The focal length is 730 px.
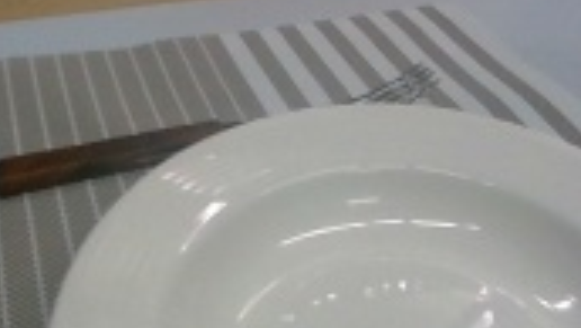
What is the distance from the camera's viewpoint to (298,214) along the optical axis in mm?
268

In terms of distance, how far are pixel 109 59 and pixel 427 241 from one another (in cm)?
19.7

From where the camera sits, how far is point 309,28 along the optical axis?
411mm

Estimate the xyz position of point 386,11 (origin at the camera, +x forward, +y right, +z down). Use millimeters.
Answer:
(433, 57, -91)

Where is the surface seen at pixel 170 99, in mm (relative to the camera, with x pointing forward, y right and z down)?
(350, -58, -31)

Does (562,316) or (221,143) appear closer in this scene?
(562,316)

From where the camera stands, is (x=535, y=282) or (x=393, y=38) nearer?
(x=535, y=282)

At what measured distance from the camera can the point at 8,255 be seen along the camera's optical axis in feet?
0.89

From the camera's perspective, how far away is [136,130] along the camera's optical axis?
330 millimetres

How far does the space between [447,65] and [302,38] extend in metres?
0.08

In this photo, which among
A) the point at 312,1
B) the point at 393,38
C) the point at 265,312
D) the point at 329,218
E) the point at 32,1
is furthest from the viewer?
the point at 32,1

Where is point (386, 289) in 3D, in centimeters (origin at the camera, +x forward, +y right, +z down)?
(25.7, 3.3, 4.3)

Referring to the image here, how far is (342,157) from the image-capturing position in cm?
28.0

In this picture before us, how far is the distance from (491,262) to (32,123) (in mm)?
208

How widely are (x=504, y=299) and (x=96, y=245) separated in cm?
13.9

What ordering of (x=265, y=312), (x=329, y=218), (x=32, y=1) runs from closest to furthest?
(x=265, y=312) < (x=329, y=218) < (x=32, y=1)

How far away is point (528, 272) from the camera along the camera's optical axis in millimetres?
260

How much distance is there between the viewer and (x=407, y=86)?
0.37 meters

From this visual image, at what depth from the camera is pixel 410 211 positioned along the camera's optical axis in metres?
0.28

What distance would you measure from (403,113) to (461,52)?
4.89 inches

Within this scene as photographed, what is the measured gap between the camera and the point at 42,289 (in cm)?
26.0

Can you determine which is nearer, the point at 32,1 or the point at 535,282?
the point at 535,282

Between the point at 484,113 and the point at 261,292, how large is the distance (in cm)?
16.3
